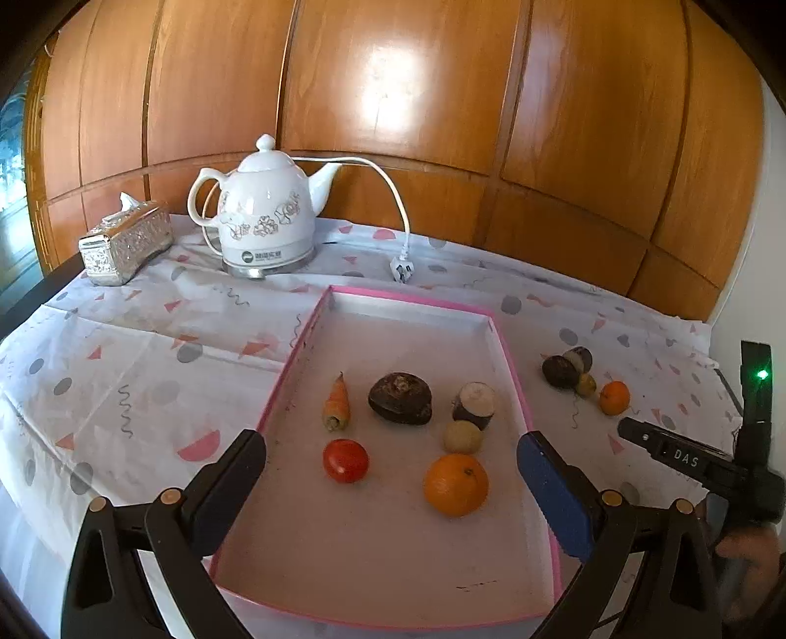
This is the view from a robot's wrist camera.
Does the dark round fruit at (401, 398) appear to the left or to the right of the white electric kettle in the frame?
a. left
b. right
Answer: b
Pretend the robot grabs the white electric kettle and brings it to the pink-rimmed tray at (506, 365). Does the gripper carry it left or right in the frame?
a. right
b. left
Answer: a
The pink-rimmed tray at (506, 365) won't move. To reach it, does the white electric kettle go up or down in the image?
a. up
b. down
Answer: b
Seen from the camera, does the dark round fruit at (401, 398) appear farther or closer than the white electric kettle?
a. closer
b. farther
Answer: a
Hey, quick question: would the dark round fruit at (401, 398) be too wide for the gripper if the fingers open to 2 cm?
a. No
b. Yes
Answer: b
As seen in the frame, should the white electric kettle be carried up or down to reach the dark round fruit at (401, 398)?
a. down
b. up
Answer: a
